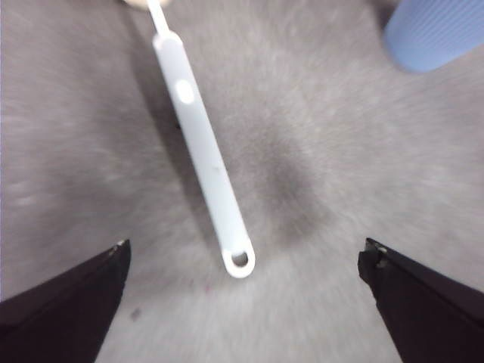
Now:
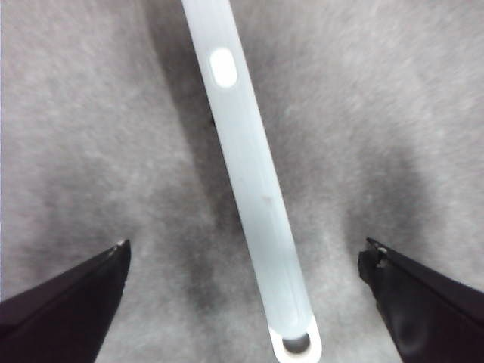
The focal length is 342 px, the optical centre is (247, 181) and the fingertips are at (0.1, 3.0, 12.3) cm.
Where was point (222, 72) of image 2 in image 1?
[184, 94]
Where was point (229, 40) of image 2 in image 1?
[187, 75]
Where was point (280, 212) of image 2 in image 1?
[224, 177]
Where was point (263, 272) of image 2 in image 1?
[215, 213]
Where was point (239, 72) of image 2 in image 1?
[194, 94]
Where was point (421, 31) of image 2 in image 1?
[302, 70]
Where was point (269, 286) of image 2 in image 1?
[220, 221]
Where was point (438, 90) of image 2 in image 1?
[314, 105]
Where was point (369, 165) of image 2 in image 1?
[277, 150]
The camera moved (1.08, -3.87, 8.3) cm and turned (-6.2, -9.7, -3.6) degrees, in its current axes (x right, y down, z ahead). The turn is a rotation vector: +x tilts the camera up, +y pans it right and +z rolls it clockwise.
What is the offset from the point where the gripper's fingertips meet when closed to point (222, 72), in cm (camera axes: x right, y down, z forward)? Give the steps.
In image 1: (184, 94)
Lens distortion: small
Without the rotation = (184, 94) rotated by (6.2, 9.7, 3.6) degrees = (248, 53)
Shift in x = 248 - 222 = 26 px
Pixels from centre = 248 - 247 = 1 px
Depth = (focal length · move right - pixels from centre · move ahead) / shift = (342 · 1.08 - 1 · 8.3) / 26 = (369.36 - 8.3) / 26 = 361.06 / 26 = 13.9 cm
Right of the camera = (x - centre x) · depth / focal length = (222 - 247) · 13.9 / 342 = -1.0 cm
Down from the camera = (y - centre y) · depth / focal length = (72 - 181) · 13.9 / 342 = -4.4 cm
Offset = (right, down, depth) - fingertips = (-1.0, -4.4, 13.9) - (0.1, 3.0, 12.3) = (-1.1, -7.4, 1.6) cm
Between the fingers? no
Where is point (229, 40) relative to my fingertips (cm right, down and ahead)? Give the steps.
In image 1: (187, 75)
Lens distortion: small
Without the rotation = (187, 75) rotated by (6.2, 9.7, 3.6) degrees = (252, 33)
Shift in x = 252 - 229 = 23 px
Pixels from centre = 252 - 247 = 5 px
Depth = (focal length · move right - pixels from centre · move ahead) / shift = (342 · 1.08 - 5 · 8.3) / 23 = (369.36 - 41.5) / 23 = 327.86 / 23 = 14.3 cm
Right of the camera = (x - centre x) · depth / focal length = (229 - 247) · 14.3 / 342 = -0.8 cm
Down from the camera = (y - centre y) · depth / focal length = (40 - 181) · 14.3 / 342 = -5.9 cm
Offset = (right, down, depth) - fingertips = (-0.8, -5.9, 14.3) - (0.1, 3.0, 12.3) = (-0.9, -8.9, 2.0) cm
Between the fingers? no
